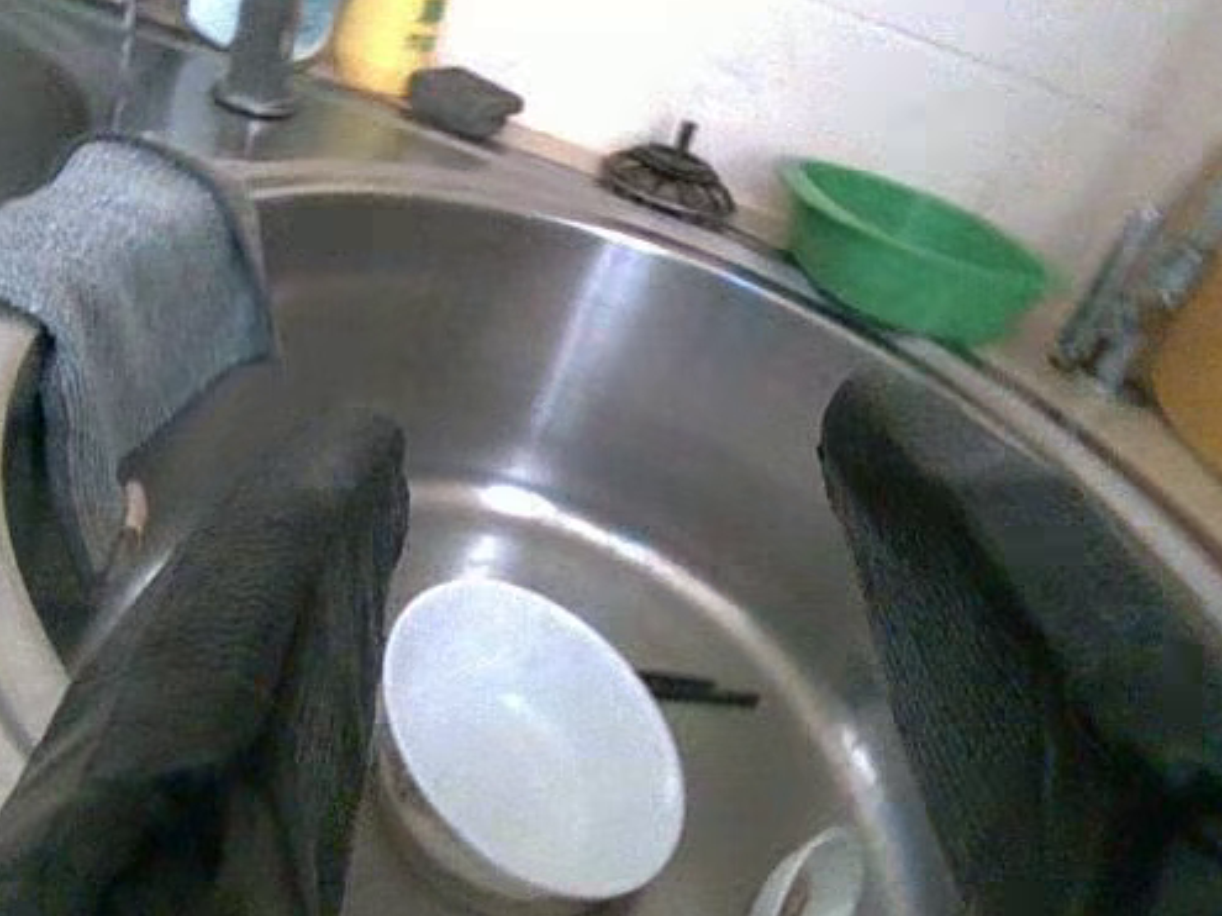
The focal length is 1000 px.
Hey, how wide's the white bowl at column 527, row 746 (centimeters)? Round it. 14 cm
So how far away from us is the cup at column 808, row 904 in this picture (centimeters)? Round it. 38 cm
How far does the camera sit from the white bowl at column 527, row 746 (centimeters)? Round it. 40 cm
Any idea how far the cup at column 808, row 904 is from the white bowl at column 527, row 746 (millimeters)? 121 mm
